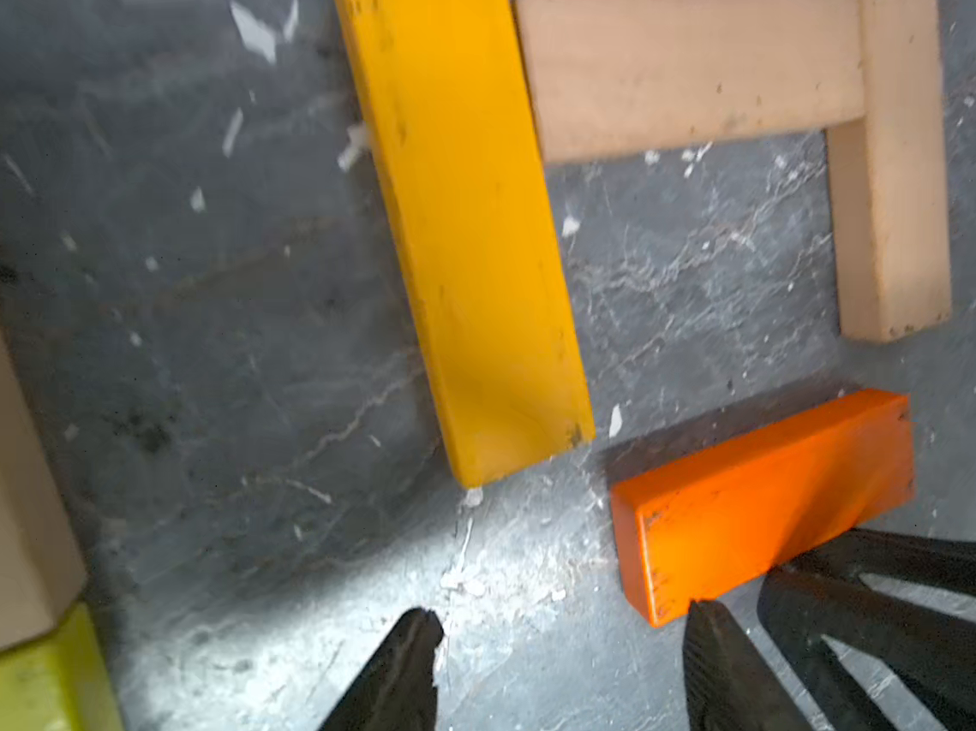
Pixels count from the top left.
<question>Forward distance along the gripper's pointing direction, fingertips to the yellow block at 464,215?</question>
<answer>0.041 metres ahead.</answer>
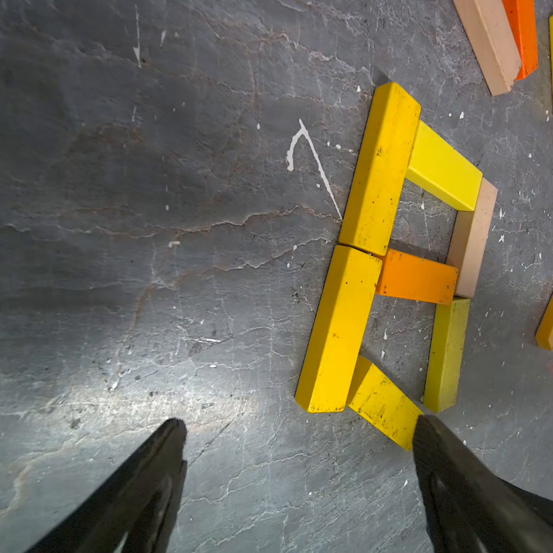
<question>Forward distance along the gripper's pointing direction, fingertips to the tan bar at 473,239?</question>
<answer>0.167 metres ahead.</answer>
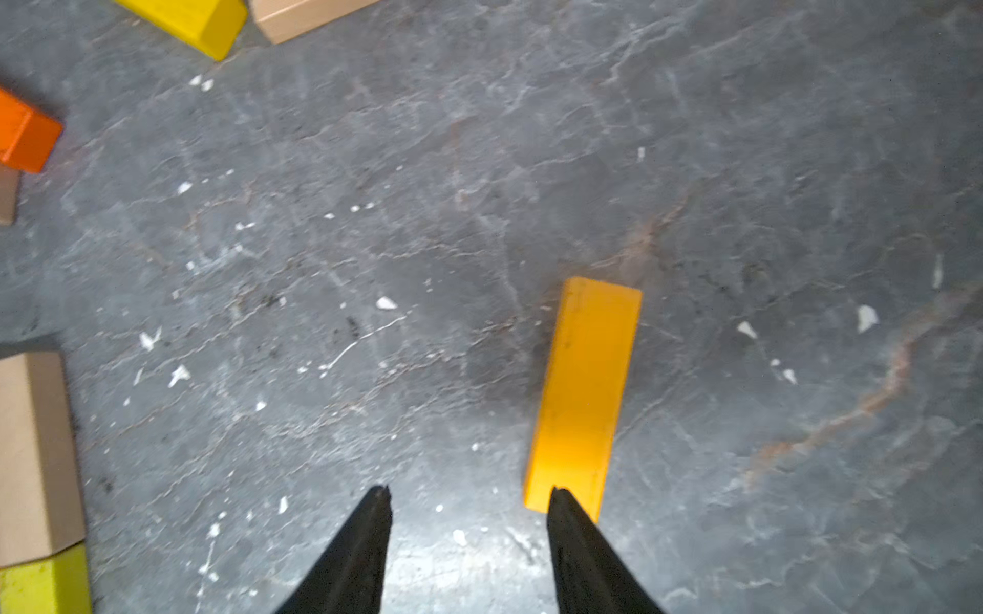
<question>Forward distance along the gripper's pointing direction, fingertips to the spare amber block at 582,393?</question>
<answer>0.049 metres ahead.</answer>
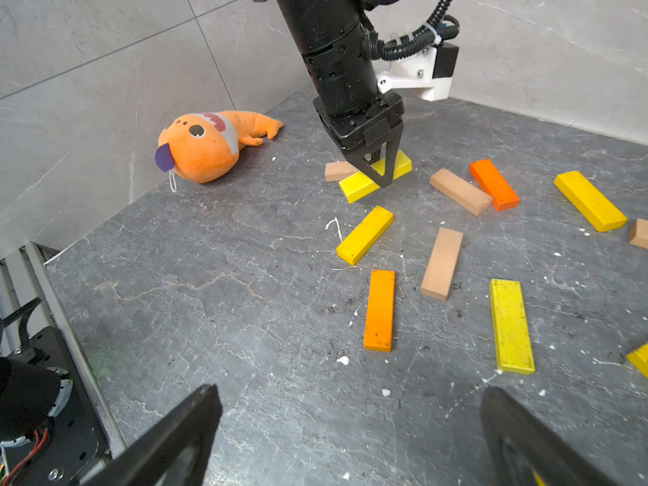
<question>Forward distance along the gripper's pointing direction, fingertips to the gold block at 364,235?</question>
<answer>0.268 metres ahead.</answer>
